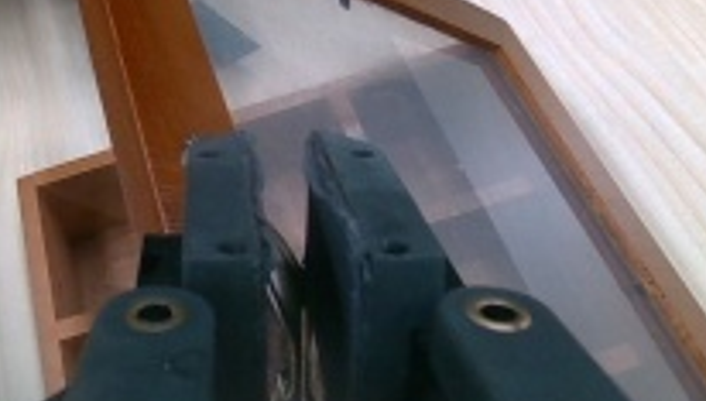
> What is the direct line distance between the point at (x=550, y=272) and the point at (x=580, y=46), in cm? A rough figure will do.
16cm
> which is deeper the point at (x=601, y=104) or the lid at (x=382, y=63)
the point at (x=601, y=104)
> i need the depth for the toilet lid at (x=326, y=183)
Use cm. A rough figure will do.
not in this picture
